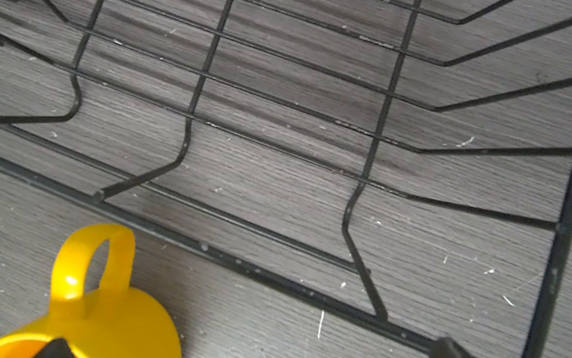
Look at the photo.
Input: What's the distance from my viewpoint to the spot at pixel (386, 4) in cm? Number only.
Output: 26.2
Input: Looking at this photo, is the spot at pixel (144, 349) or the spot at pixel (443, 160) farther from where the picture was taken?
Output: spot at pixel (443, 160)
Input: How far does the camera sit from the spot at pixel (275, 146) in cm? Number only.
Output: 26.0
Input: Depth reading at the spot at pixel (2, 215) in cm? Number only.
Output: 26.3
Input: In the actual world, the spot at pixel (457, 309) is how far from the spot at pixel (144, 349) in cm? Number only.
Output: 17.8
